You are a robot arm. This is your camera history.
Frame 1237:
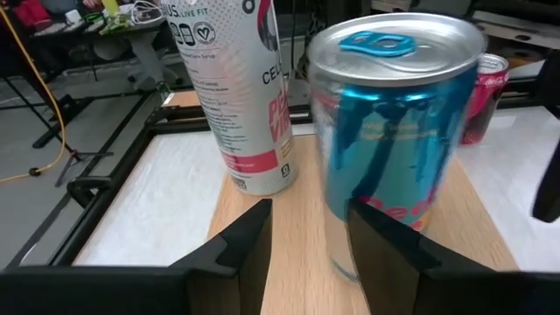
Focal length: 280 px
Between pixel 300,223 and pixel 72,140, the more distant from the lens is pixel 72,140.
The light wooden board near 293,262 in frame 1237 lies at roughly 7.0 inches from the camera.
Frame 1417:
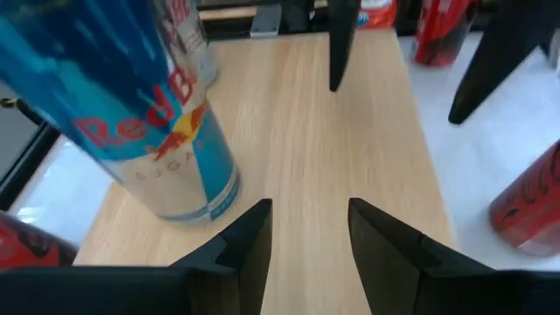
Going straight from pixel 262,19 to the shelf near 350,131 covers 16.7 inches.
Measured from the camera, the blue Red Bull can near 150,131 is 3.8 inches away.
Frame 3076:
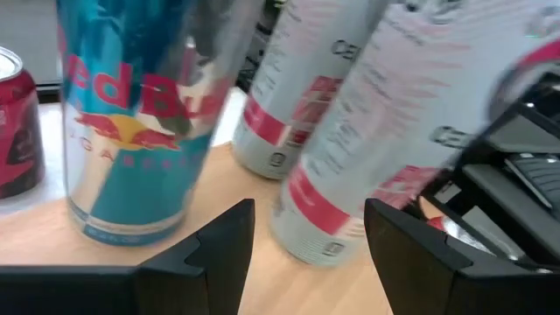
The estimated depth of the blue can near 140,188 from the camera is 3.9 inches.
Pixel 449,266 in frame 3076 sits 2.3 inches from the camera.
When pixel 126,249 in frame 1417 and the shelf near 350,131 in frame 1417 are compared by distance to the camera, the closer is pixel 126,249 in frame 1417.
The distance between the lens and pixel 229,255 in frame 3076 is 2.8 inches.
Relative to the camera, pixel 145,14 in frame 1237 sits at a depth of 67.8 inches.
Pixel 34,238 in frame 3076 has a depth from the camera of 4.3 inches.
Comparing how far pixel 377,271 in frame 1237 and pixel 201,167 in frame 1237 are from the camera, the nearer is pixel 377,271 in frame 1237.
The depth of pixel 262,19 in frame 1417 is 20.3 inches.
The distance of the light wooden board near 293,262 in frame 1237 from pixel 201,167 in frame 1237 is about 13.7 inches.
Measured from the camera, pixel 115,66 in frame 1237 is 128.5 inches away.
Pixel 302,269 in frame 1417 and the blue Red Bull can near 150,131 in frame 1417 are 3.4 inches apart.
